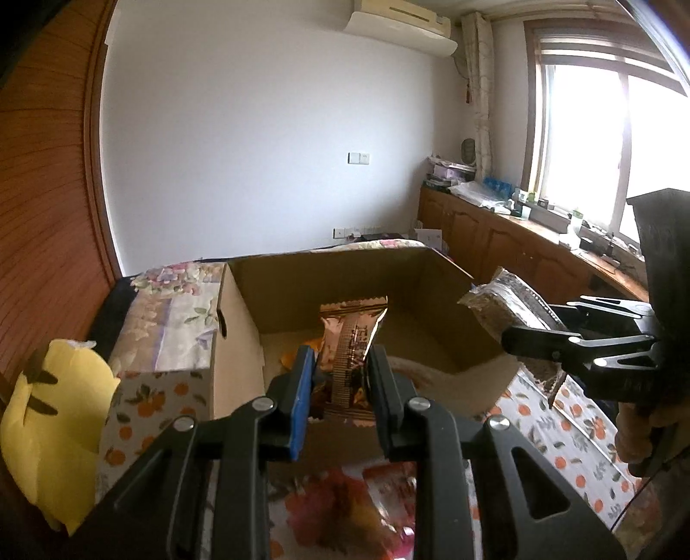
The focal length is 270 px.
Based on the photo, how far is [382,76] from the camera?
1530 millimetres

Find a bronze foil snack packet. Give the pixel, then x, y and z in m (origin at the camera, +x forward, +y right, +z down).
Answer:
(352, 345), at (0.121, 0.004, 0.028)

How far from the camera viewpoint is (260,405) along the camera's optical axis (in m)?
0.08

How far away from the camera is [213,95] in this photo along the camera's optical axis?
4.155 feet

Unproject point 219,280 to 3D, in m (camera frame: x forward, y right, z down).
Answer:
(1.005, -0.506, -0.021)

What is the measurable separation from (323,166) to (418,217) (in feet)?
3.13

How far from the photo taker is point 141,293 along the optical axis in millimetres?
789

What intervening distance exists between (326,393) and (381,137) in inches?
82.11

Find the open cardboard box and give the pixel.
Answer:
(242, 310)

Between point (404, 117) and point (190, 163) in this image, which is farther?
point (404, 117)

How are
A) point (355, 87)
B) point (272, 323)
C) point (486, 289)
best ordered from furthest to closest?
point (355, 87) > point (272, 323) > point (486, 289)

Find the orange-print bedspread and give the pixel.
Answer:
[561,435]

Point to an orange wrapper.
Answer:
[288,358]

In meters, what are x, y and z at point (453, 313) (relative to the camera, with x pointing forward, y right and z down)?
(0.357, 0.159, 0.041)

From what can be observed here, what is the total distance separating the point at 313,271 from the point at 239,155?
1623mm

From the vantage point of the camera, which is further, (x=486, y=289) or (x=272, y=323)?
(x=272, y=323)

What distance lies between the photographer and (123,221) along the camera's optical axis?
1432 mm

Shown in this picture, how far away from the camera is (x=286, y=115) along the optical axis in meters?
1.52

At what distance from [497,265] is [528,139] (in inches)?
39.00

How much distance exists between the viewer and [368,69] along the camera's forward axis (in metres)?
1.48

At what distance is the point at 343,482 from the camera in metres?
0.20
